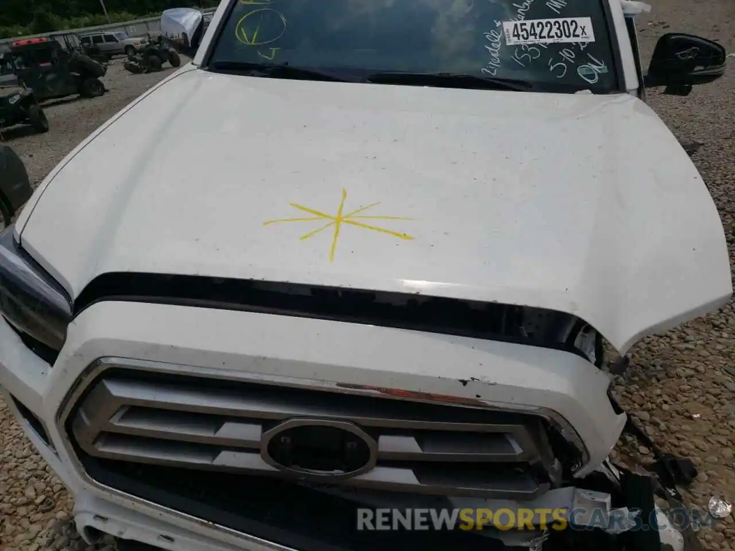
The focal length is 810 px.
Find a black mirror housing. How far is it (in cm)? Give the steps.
Location: (684, 63)
Edges: (645, 76), (726, 54)
Span in pixels = √((726 - 645)² + (76 - 54)²) = 84 px
True span ≈ 26.2 cm
Distance from the camera = focal length × true span / span in pixels = 810 × 26.2 / 84 = 252.6 cm
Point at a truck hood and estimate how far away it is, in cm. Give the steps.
Location: (393, 200)
Edges: (53, 174), (716, 220)
Span in pixels = √((716 - 53)² + (220 - 174)²) = 665 px
True span ≈ 144.7 cm
Distance from the camera = focal length × true span / span in pixels = 810 × 144.7 / 665 = 176.3 cm
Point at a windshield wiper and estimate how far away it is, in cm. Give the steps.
Location: (448, 81)
Edges: (366, 78), (532, 85)
Span in pixels = √((532 - 366)² + (85 - 78)²) = 166 px
True span ≈ 46.4 cm
Distance from the camera = focal length × true span / span in pixels = 810 × 46.4 / 166 = 226.4 cm
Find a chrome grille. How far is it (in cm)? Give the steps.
Location: (262, 408)
Edges: (74, 408), (556, 460)
Span in pixels = √((556 - 74)² + (460 - 408)²) = 485 px
True span ≈ 91.1 cm
Distance from the camera = focal length × true span / span in pixels = 810 × 91.1 / 485 = 152.1 cm
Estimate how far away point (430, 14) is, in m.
2.374
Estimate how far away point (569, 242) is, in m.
1.615
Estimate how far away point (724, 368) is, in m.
2.797
